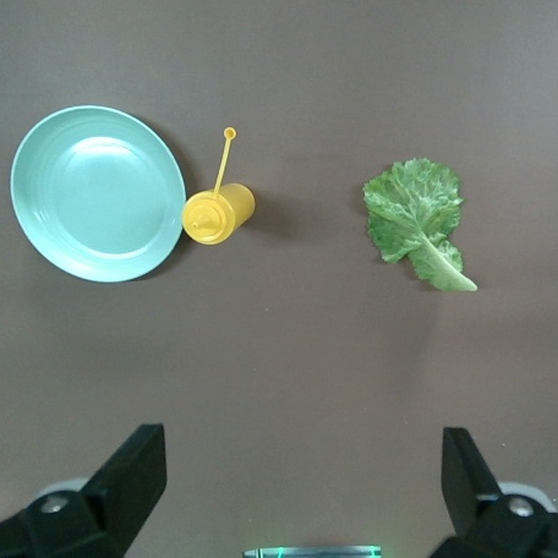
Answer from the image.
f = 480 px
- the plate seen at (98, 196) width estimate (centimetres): 20
